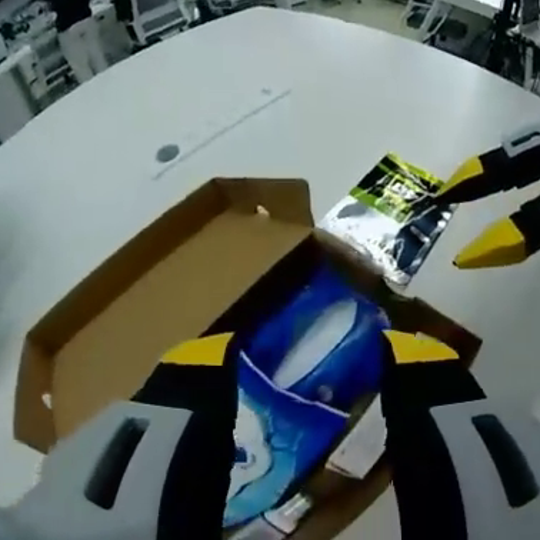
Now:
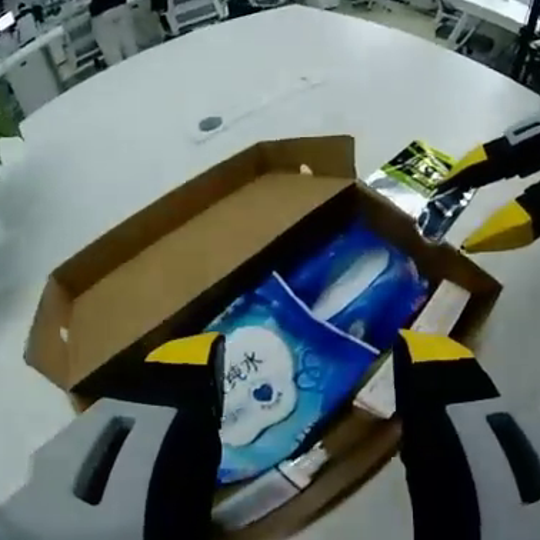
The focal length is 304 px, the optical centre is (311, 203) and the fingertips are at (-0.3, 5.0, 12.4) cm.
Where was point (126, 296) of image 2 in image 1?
[100, 354]
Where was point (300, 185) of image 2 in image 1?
[259, 229]
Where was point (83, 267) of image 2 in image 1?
[56, 326]
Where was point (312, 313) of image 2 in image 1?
[275, 384]
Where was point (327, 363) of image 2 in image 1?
[297, 428]
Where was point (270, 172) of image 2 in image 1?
[230, 208]
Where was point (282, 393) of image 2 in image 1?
[256, 455]
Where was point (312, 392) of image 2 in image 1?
[285, 452]
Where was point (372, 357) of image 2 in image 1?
[342, 421]
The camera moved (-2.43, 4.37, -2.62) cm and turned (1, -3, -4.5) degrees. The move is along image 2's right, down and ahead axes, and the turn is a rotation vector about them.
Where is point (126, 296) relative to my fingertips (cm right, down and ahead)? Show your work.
Match in image 1: (100, 354)
Lens distortion: too large to triangulate
Depth by eye: about 21.8 cm
Right of the camera: about -16.0 cm
Down from the camera: about 8.0 cm
Offset = (right, down, depth) - fingertips = (-16.0, 8.0, 21.8) - (-0.3, 5.0, 12.4) = (-15.7, 3.0, 9.4) cm
Between the fingers? no
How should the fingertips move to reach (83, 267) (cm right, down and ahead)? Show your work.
Match in image 1: (56, 326)
Lens distortion: too large to triangulate
Depth by eye: about 24.9 cm
Right of the camera: about -24.1 cm
Down from the camera: about 6.8 cm
Offset = (right, down, depth) - fingertips = (-24.1, 6.8, 24.9) - (-0.3, 5.0, 12.4) = (-23.8, 1.8, 12.5) cm
Between the fingers? no
